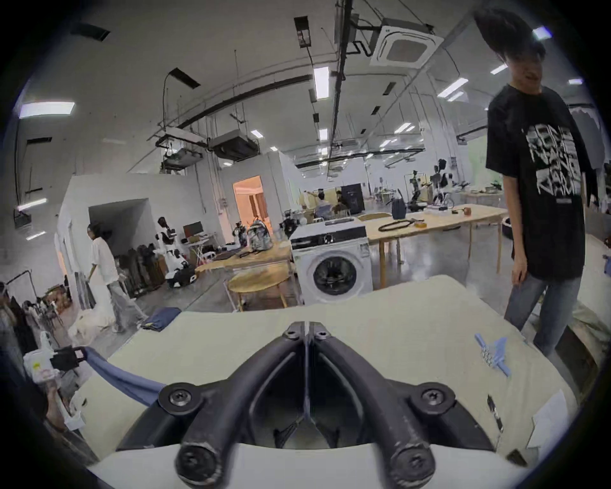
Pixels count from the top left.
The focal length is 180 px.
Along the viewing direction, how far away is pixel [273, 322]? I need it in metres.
0.826

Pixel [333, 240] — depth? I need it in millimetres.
1346

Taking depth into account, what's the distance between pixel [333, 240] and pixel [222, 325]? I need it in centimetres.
94.9

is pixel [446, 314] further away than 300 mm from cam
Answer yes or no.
yes

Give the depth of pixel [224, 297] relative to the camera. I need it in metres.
2.439

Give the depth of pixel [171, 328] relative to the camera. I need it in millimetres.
806

